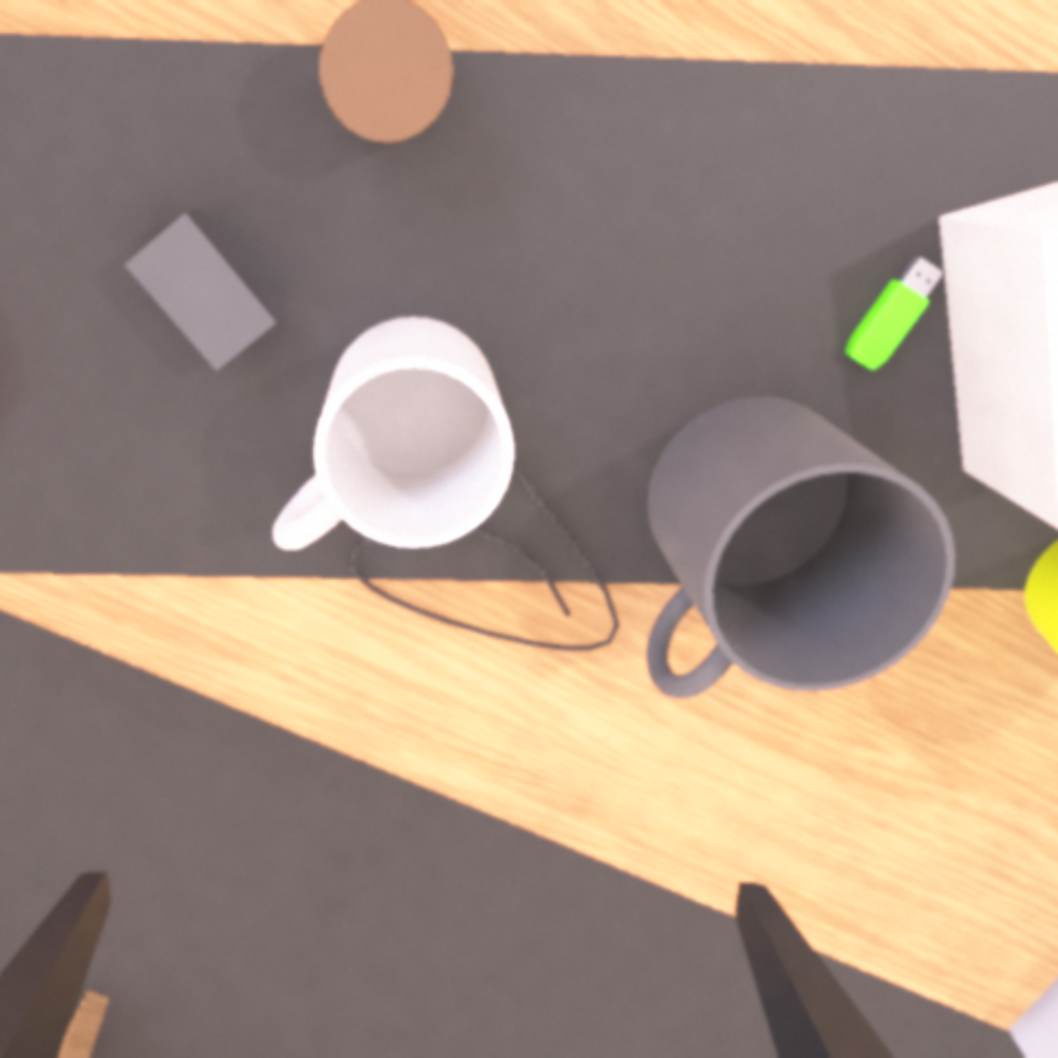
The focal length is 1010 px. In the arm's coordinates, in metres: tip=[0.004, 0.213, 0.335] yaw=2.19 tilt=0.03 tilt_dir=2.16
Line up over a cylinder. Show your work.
Cylinder: at (386, 69)
Going straight down, the gripper lands at: (414, 368)
Offset right in the picture ~ -0.011 m
Offset up in the picture ~ 0.112 m
Picture right, in the arm's axes = (cos(yaw), sin(yaw)) = (cos(2.19), sin(2.19)) = (-0.580, 0.814)
Picture up, in the arm's axes = (-sin(yaw), cos(yaw)) = (-0.814, -0.580)
Move = offset right * picture right + offset up * picture up = -0.011 * (-0.580, 0.814) + 0.112 * (-0.814, -0.580) = (-0.085, -0.074) m
Goal = tip + move = (0.004, 0.213) + (-0.085, -0.074) = (-0.081, 0.139) m
Distance to move = sqrt((-0.085)**2 + (-0.074)**2) = 0.113 m
Lined up before moving (within 0.02 m)? 0.113 >= 0.02, so no
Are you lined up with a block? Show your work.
Block: at (206, 287)
Going straight down, the gripper lands at: (414, 368)
Offset right in the picture ~ -0.080 m
Offset up in the picture ~ 0.036 m
Picture right, in the arm's axes = (cos(yaw), sin(yaw)) = (cos(2.19), sin(2.19)) = (-0.580, 0.814)
Picture up, in the arm's axes = (-sin(yaw), cos(yaw)) = (-0.814, -0.580)
Move = offset right * picture right + offset up * picture up = -0.080 * (-0.580, 0.814) + 0.036 * (-0.814, -0.580) = (0.017, -0.086) m
Goal = tip + move = (0.004, 0.213) + (0.017, -0.086) = (0.021, 0.127) m
Distance to move = sqrt(0.017**2 + (-0.086)**2) = 0.088 m
Lined up (within 0.02 m)? 0.088 >= 0.02, so no
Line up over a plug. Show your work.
Plug: at (893, 314)
Going straight down, the gripper lands at: (414, 368)
Offset right in the picture ~ 0.198 m
Offset up in the picture ~ 0.027 m
Picture right, in the arm's axes = (cos(yaw), sin(yaw)) = (cos(2.19), sin(2.19)) = (-0.580, 0.814)
Picture up, in the arm's axes = (-sin(yaw), cos(yaw)) = (-0.814, -0.580)
Move = offset right * picture right + offset up * picture up = 0.198 * (-0.580, 0.814) + 0.027 * (-0.814, -0.580) = (-0.137, 0.146) m
Goal = tip + move = (0.004, 0.213) + (-0.137, 0.146) = (-0.133, 0.359) m
Distance to move = sqrt((-0.137)**2 + 0.146**2) = 0.200 m
Lined up before moving (within 0.02 m)? 0.200 >= 0.02, so no
